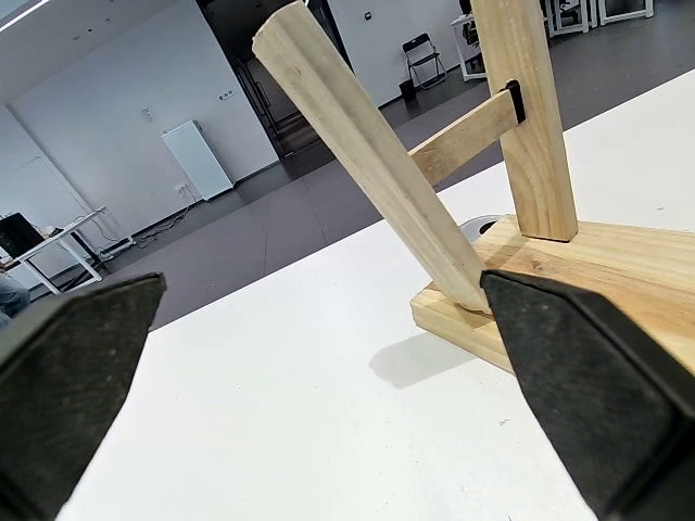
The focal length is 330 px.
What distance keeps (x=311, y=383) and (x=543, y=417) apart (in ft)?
0.83

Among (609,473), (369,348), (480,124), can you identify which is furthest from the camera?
(369,348)

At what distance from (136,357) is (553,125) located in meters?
0.29

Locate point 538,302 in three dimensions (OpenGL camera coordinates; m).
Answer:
(0.042, -0.006, -0.070)

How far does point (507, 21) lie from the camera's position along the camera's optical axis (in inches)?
8.37

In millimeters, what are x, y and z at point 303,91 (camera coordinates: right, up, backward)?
(-21, 94, -171)

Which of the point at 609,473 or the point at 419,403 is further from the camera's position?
the point at 419,403

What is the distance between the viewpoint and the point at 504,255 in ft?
0.99

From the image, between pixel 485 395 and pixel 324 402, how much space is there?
0.13 m

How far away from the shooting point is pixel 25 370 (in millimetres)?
53

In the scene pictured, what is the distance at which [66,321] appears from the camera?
0.202 feet

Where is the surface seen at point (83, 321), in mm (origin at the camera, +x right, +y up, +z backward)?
(-52, -10, -65)

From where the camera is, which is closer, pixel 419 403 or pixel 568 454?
pixel 568 454

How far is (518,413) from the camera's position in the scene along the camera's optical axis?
0.662 feet

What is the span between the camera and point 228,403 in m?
0.33

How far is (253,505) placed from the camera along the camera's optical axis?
0.23 m

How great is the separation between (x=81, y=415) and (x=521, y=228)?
1.087 feet

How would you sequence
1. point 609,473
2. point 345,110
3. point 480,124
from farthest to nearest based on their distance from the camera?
point 480,124, point 345,110, point 609,473

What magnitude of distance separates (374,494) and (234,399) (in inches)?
7.40

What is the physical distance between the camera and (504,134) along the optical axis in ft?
0.86

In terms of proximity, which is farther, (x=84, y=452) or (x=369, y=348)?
(x=369, y=348)

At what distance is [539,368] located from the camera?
0.237 feet

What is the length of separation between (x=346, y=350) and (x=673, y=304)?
0.24 metres
